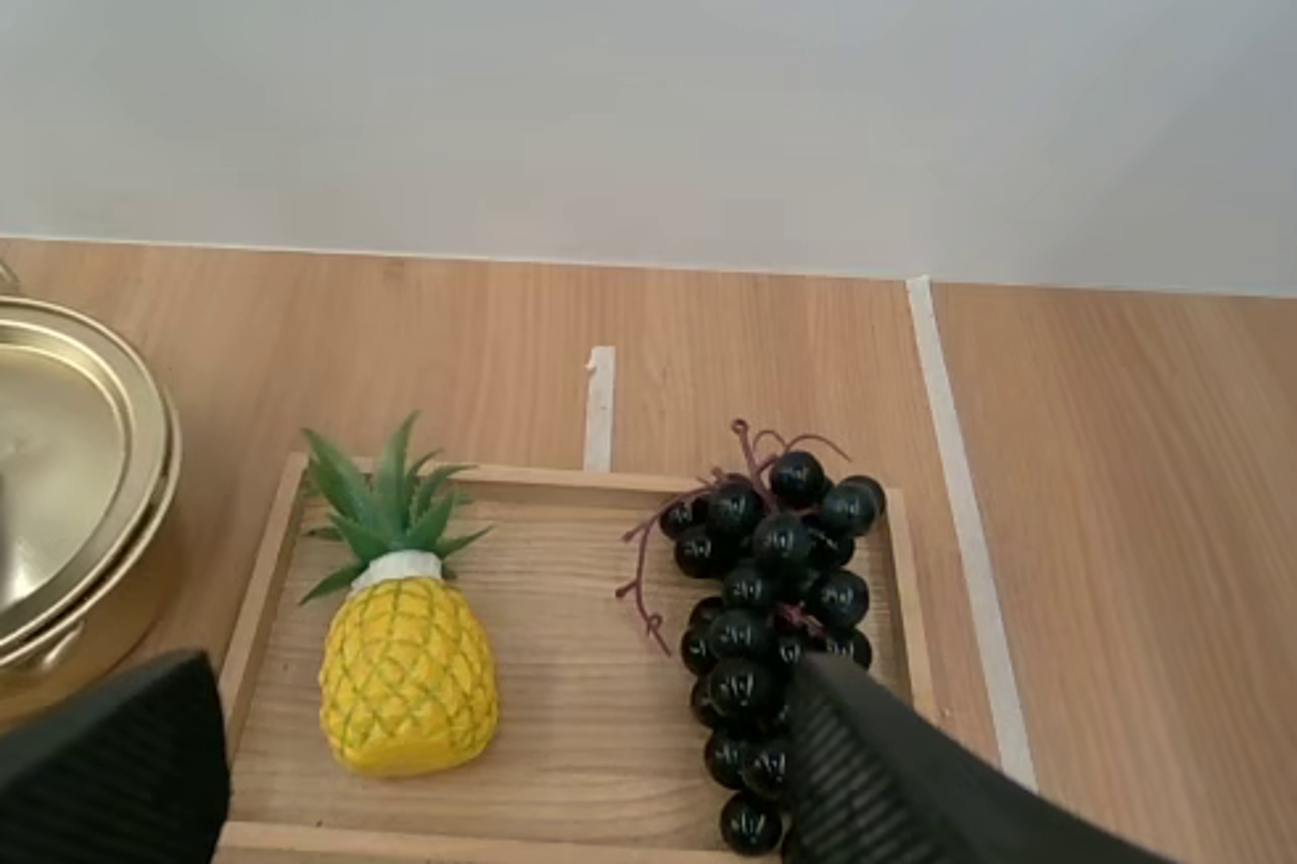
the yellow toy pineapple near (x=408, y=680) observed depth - 32.8 centimeters
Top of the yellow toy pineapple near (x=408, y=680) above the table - 6.6 centimeters
